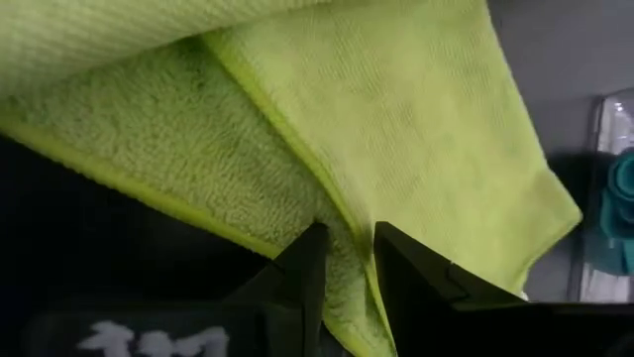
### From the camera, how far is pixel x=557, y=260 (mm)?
238

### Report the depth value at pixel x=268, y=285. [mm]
64

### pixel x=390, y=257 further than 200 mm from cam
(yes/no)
No

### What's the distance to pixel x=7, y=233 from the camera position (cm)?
7.3

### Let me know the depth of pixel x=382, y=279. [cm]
9.5

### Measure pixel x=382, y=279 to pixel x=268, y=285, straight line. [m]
0.043

